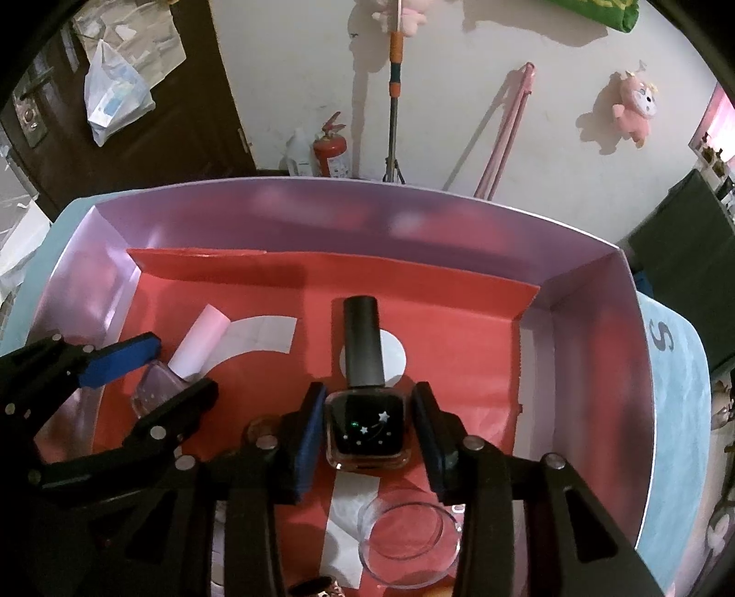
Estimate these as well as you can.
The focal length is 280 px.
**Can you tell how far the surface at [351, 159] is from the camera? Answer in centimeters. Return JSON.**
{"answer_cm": 101.9}

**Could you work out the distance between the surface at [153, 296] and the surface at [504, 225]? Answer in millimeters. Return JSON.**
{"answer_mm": 213}

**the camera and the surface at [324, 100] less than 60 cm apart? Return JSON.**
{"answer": false}

